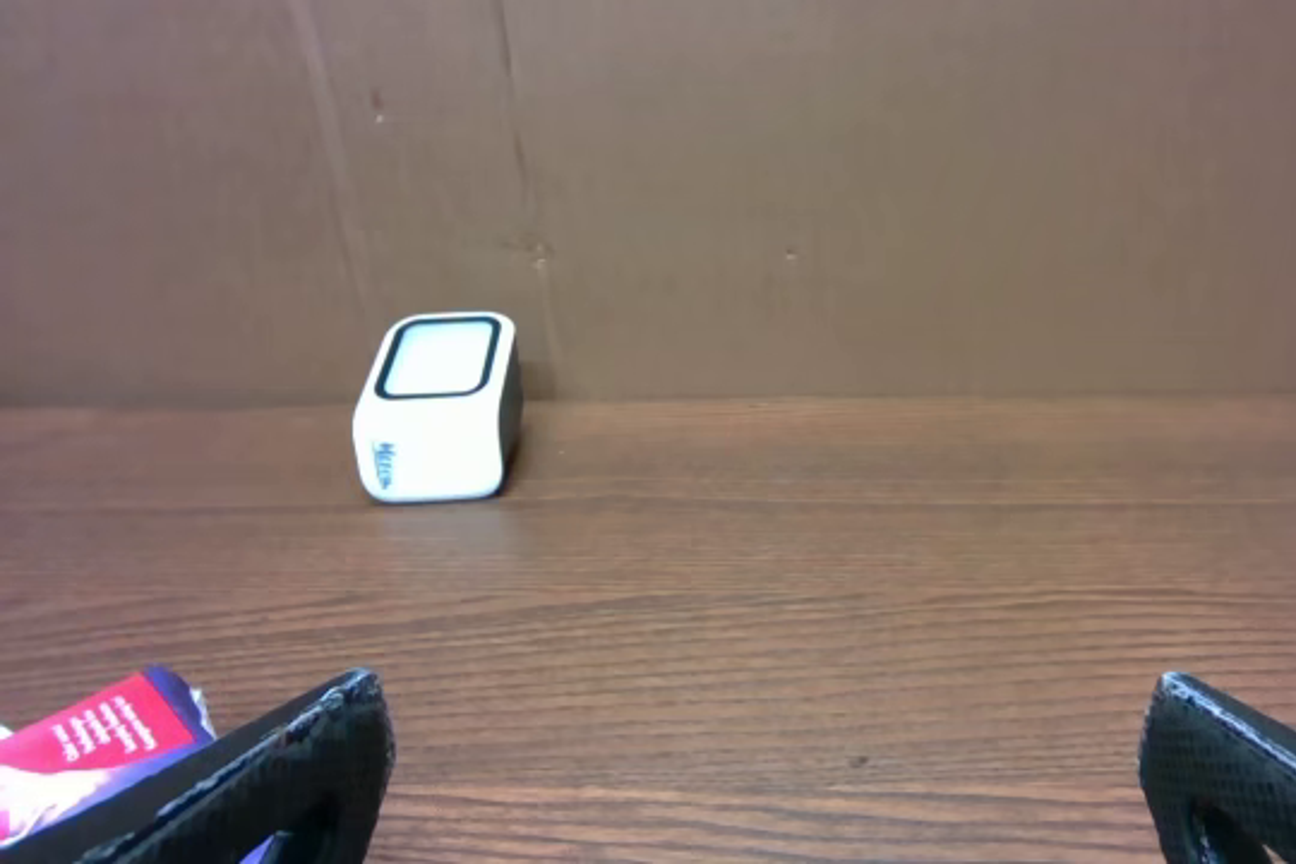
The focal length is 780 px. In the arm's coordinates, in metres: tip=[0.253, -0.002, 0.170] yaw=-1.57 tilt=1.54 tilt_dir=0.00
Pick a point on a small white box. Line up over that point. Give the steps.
Small white box: at (440, 406)
Spot straight below the gripper: below the image
Gap right in the image ~ -0.204 m
Gap up in the image ~ 0.369 m
Image right, in the arm's axes = (cos(yaw), sin(yaw)) = (cos(-1.57), sin(-1.57)) = (0.001, -1.000)
Image up, in the arm's axes = (-sin(yaw), cos(yaw)) = (1.000, 0.001)
Move = gap right * image right + gap up * image up = -0.204 * (0.001, -1.000) + 0.369 * (1.000, 0.001) = (0.369, 0.204) m
Target = tip + move = (0.253, -0.002) + (0.369, 0.204) = (0.622, 0.202) m
Length of the move = sqrt(0.369**2 + 0.204**2) = 0.422 m
Lined up before moving (within 0.02 m)? 0.422 >= 0.02, so no
